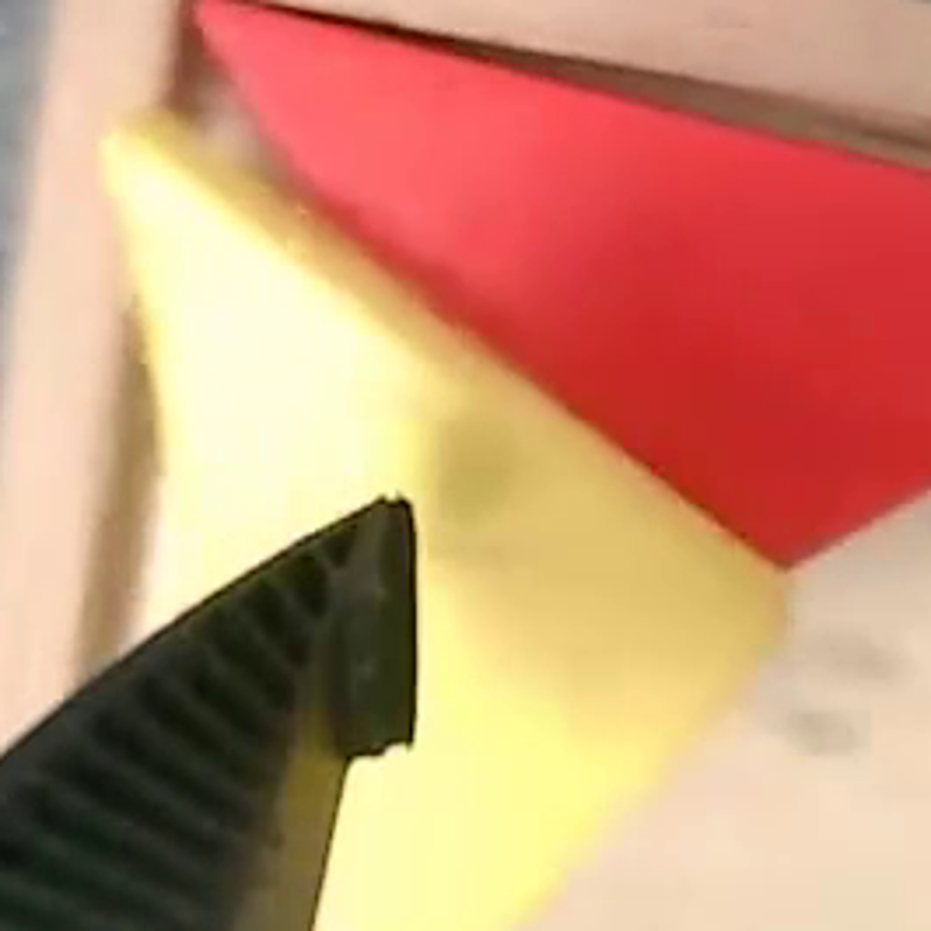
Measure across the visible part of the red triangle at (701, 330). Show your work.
True size ~ 3.1 cm
Opposite edges: (664, 478), (751, 132)
Size in pixels = sqrt((751 - 664)**2 + (478 - 132)**2) = 357 px
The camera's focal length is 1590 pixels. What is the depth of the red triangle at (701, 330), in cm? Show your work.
Distance = focal length * true size / size in pixels = 1590 * 3.1 / 357 = 13.8 cm
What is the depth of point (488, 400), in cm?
13.5
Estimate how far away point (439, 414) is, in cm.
13.6
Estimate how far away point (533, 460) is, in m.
0.14
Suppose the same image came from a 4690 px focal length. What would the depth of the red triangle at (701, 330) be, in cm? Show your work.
Distance = focal length * true size / size in pixels = 4690 * 3.1 / 357 = 40.7 cm
